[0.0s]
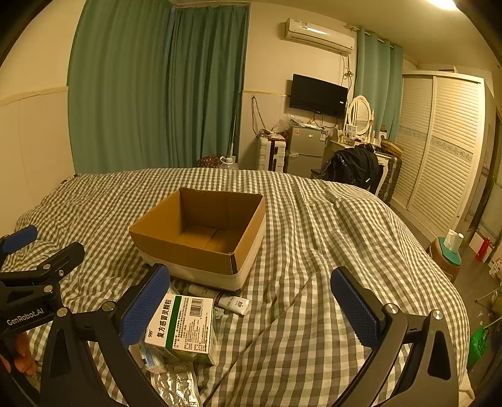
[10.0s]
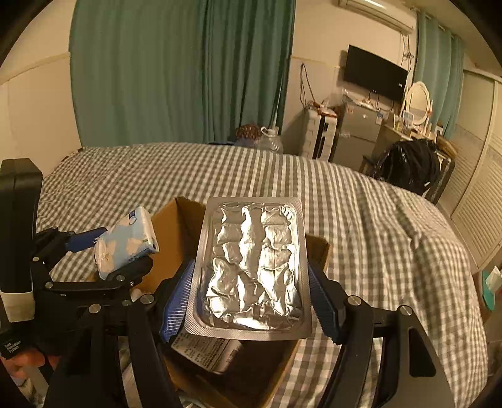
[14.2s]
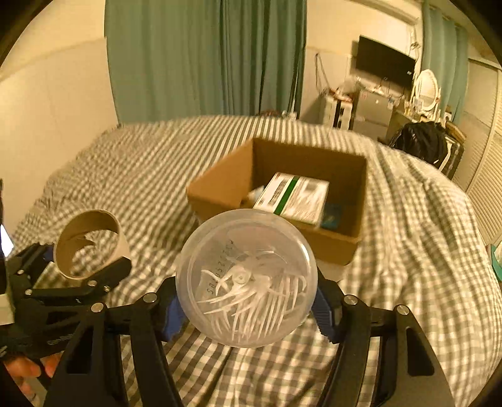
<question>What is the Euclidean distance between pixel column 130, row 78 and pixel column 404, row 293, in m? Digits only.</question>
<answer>1.33</answer>
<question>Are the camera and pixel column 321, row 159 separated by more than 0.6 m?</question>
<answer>no</answer>
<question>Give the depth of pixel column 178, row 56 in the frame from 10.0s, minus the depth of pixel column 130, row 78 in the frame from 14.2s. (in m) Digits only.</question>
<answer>0.46</answer>
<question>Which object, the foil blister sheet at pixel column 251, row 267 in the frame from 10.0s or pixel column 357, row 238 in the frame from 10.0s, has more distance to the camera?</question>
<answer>pixel column 357, row 238 in the frame from 10.0s</answer>
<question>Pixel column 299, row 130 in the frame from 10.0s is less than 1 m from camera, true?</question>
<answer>no</answer>
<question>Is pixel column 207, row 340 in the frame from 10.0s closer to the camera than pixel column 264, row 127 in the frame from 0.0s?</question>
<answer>yes</answer>
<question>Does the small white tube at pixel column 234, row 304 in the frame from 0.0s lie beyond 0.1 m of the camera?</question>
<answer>yes</answer>
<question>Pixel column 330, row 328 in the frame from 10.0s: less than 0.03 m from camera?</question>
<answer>no</answer>
